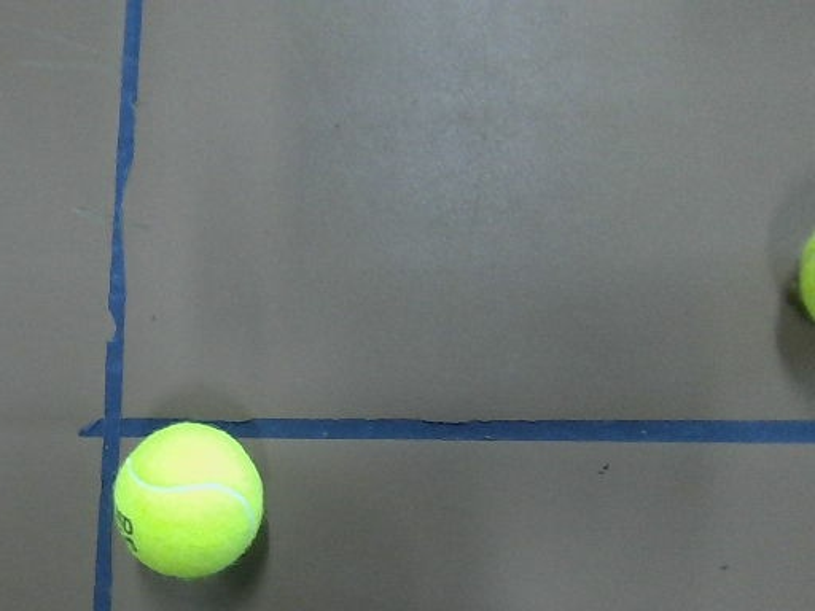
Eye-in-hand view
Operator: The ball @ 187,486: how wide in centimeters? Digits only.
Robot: 6.4
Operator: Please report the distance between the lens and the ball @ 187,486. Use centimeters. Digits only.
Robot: 31.0
